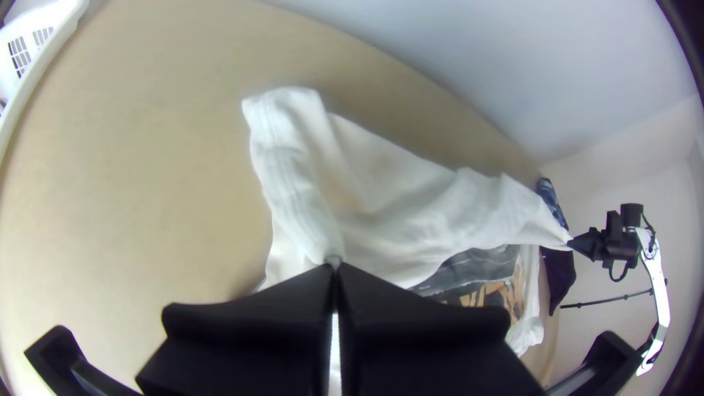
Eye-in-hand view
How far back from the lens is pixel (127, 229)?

That's 0.14 meters.

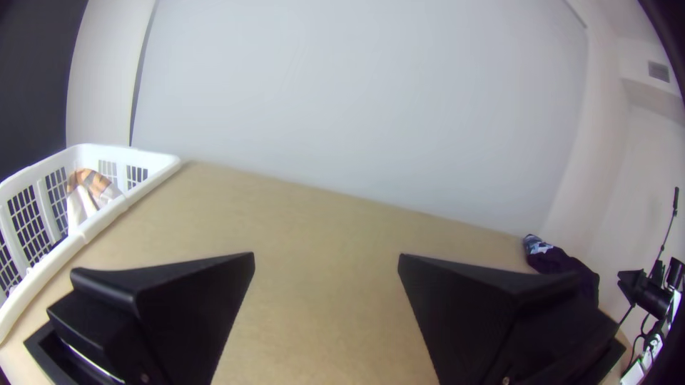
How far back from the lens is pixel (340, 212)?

That's 0.45 meters.

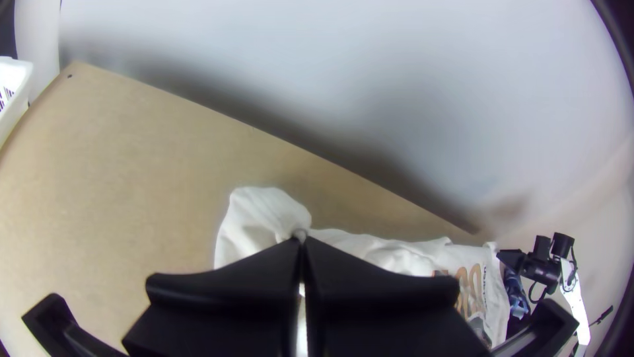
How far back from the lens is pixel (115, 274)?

That's 0.10 meters.

